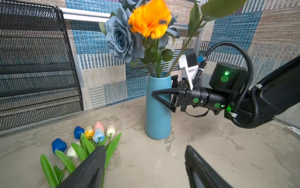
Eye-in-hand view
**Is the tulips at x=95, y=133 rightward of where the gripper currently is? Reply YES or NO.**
NO

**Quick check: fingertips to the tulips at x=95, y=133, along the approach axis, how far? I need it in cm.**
19.0 centimeters

